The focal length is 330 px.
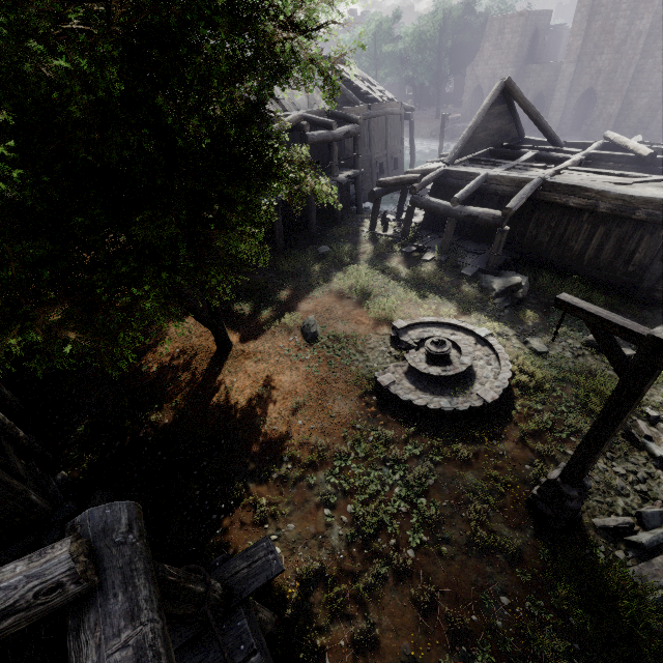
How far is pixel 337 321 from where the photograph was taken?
12.7 metres

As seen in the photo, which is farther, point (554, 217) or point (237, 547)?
point (554, 217)

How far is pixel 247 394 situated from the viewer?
10.1 metres

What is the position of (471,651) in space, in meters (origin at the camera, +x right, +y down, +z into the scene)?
(2.34, 5.32, 5.52)

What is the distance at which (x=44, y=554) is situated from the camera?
2.27m

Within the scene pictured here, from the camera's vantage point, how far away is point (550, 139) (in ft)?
58.0

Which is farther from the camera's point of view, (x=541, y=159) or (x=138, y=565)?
(x=541, y=159)

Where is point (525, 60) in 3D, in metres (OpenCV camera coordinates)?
(21.55, -30.06, 36.78)

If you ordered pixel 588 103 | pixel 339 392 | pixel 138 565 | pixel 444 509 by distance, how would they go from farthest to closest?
pixel 588 103 > pixel 339 392 > pixel 444 509 > pixel 138 565

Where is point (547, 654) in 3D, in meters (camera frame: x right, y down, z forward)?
(3.55, 5.30, 5.45)

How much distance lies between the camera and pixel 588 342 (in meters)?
10.9

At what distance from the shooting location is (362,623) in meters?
5.85

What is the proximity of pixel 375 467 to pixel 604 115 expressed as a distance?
4280 centimetres

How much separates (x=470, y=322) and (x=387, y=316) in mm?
3041

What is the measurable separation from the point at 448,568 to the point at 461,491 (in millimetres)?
1614

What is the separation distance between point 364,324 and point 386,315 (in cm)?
106

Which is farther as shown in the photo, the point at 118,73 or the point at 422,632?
the point at 422,632

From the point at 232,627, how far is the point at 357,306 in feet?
35.1

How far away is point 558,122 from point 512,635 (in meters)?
45.6

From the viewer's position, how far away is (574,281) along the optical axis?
43.8 feet

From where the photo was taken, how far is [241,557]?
14.9 feet

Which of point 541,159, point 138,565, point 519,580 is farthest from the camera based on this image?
point 541,159

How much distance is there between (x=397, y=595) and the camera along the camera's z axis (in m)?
6.13
